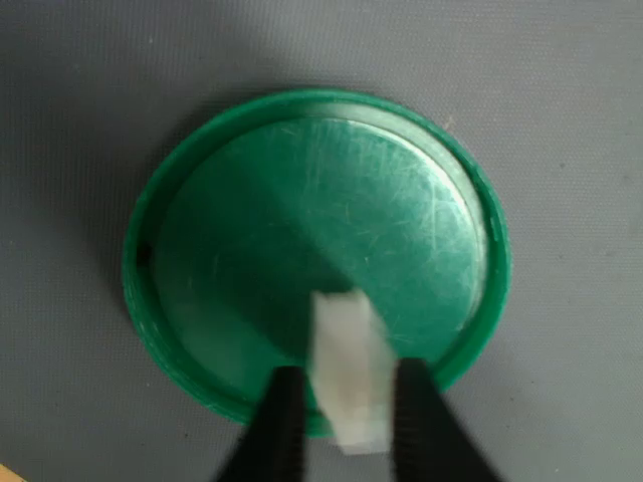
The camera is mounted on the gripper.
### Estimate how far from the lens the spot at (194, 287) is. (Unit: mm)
140 mm

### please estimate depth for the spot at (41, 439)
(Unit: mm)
162 mm

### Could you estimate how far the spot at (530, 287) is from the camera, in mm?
151 mm

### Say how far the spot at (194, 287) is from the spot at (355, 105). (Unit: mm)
55 mm

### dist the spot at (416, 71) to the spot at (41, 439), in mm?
132 mm

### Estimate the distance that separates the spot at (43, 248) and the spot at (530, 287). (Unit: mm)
116 mm

